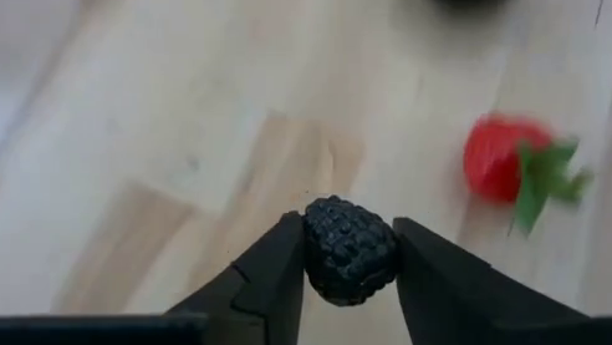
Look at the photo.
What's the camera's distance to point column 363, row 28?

18.0 cm

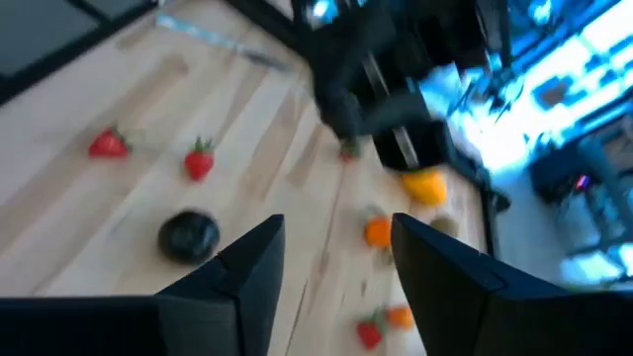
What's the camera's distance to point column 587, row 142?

298.7 cm

